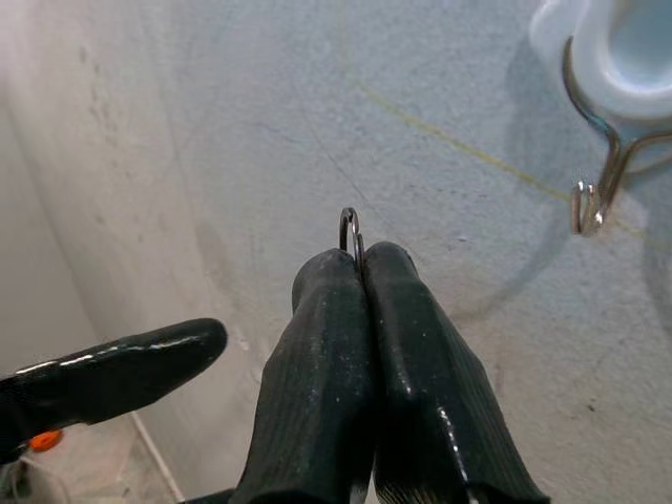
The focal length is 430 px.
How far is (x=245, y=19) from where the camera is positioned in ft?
0.61

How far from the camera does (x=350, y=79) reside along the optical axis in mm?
149

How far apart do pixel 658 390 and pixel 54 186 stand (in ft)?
3.10

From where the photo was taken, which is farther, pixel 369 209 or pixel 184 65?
pixel 184 65

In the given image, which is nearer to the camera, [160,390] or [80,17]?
[160,390]

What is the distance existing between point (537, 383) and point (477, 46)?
0.10 metres

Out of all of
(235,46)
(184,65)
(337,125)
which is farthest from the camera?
(184,65)

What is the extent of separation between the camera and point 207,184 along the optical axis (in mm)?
281

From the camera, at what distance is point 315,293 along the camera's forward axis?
0.242 ft

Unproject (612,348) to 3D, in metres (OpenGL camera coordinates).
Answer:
(0.072, -0.026, -0.109)

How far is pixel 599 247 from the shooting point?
101mm

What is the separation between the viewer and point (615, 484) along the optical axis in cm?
12.2

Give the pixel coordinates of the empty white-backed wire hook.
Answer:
[604, 173]

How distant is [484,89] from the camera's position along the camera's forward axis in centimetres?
11.1

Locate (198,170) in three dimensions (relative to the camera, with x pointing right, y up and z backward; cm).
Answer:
(-9.0, 5.0, -28.5)

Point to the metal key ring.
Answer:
[353,223]

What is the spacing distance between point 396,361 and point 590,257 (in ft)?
0.23

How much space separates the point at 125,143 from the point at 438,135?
36.9 cm

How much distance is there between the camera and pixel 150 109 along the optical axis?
1.051 feet
